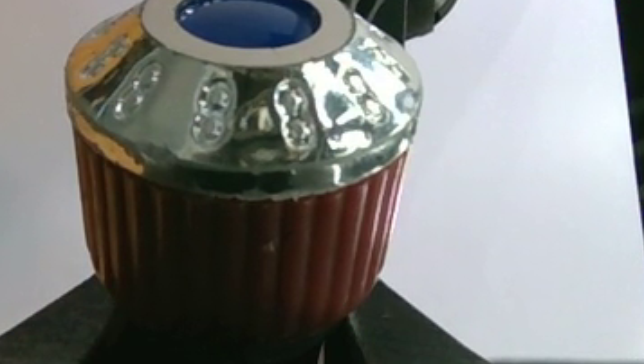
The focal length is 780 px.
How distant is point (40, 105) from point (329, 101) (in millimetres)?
852

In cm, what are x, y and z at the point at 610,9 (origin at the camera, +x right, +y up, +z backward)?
(40.0, 24.1, -108.4)

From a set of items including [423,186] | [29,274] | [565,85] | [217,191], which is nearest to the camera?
[217,191]

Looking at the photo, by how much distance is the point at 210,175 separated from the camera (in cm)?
7.1

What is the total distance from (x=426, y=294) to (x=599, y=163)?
30.3 cm

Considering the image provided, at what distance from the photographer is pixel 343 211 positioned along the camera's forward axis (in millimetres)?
78

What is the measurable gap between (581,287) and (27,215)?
670 millimetres

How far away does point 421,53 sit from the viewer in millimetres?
996

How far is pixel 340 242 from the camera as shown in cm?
8.1

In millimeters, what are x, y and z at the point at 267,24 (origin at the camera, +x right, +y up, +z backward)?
(-6, 18, -85)

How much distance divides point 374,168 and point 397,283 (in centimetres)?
86.8

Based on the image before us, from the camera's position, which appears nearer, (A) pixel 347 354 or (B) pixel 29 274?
(A) pixel 347 354

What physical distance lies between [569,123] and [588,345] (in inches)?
11.07

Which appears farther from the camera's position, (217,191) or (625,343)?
(625,343)

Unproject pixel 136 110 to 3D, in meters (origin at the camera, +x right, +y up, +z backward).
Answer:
(-0.018, 0.007, -0.074)

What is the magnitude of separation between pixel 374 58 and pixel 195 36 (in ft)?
0.062

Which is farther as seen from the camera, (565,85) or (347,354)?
(565,85)

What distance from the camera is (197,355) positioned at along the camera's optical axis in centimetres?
8.9

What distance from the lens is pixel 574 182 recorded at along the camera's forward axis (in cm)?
102.0

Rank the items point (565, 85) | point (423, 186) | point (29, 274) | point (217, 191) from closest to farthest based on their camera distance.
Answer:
point (217, 191), point (29, 274), point (423, 186), point (565, 85)

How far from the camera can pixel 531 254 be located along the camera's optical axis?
98.5 cm

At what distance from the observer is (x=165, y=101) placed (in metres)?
0.074

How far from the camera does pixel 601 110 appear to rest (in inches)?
41.33
